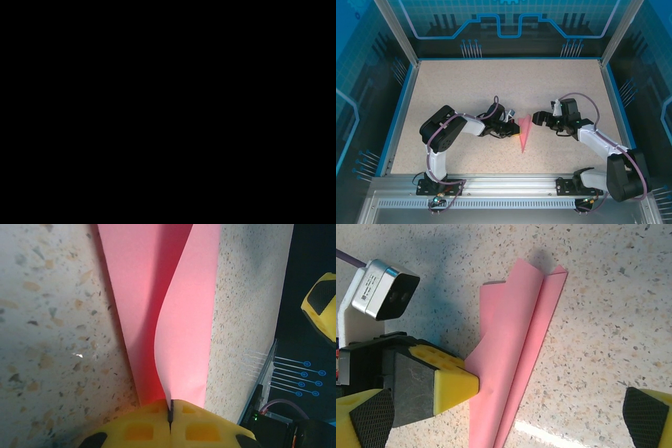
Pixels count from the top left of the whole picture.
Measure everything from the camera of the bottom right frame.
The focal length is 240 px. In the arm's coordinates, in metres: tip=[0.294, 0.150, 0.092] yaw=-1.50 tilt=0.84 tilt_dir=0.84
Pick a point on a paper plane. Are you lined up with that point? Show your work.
Paper plane: pixel (513, 340)
Where the gripper would land, going straight down: (586, 374)
Error right in the picture ~ -0.050 m
Error up in the picture ~ 0.023 m
Picture right, in the arm's axes = (cos(yaw), sin(yaw)) = (cos(-1.50), sin(-1.50)) = (0.071, -0.997)
Picture up, in the arm's axes = (-sin(yaw), cos(yaw)) = (0.997, 0.071)
Move = error right * picture right + error up * picture up = -0.050 * (0.071, -0.997) + 0.023 * (0.997, 0.071) = (0.019, 0.051) m
Goal = tip + move = (0.294, 0.150) + (0.019, 0.051) = (0.313, 0.201) m
Distance to move = sqrt(0.019**2 + 0.051**2) = 0.054 m
Lined up (within 0.02 m)? 0.054 >= 0.02, so no
